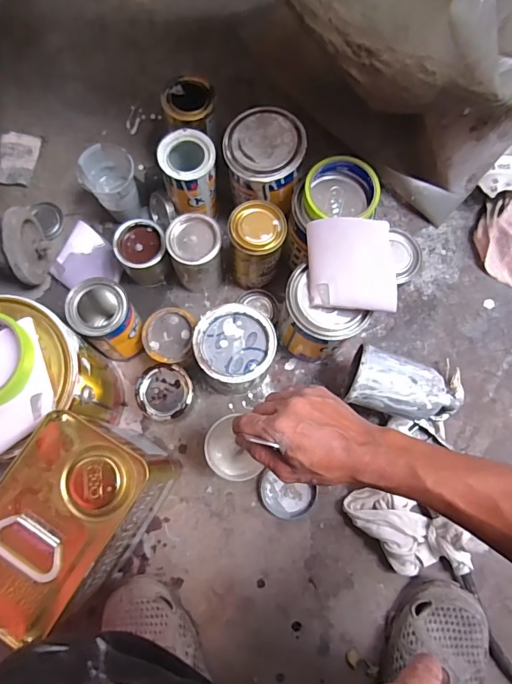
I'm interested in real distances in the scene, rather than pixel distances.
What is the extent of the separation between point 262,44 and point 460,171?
0.417 m

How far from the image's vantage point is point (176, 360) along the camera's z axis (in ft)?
1.856

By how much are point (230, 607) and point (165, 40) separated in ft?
3.056

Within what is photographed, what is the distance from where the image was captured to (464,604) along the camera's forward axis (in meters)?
0.519

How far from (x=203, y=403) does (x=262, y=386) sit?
8.9 cm

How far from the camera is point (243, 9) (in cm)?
80.6

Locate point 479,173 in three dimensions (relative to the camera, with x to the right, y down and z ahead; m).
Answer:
(0.322, -0.243, 0.653)

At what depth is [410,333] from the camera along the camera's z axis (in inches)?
26.30

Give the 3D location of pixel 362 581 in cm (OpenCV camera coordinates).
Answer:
(14.1, 32.1, 56.9)

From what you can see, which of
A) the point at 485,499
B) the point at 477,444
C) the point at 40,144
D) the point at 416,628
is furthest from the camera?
the point at 40,144

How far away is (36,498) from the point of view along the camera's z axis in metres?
0.345

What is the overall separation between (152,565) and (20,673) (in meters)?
0.374

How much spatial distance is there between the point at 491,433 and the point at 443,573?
20.5cm

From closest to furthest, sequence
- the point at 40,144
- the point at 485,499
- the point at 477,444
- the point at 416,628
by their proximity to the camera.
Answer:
the point at 485,499 < the point at 416,628 < the point at 477,444 < the point at 40,144

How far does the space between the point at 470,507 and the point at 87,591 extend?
339 millimetres

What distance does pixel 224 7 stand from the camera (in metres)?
0.809

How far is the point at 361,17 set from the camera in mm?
424

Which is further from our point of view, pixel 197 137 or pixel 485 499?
pixel 197 137

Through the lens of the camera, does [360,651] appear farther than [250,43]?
No

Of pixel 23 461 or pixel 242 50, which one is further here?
pixel 242 50

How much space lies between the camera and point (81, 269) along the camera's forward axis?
65.3 cm

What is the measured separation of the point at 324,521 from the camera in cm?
58.4

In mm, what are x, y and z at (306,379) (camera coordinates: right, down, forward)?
(73, 57, 638)
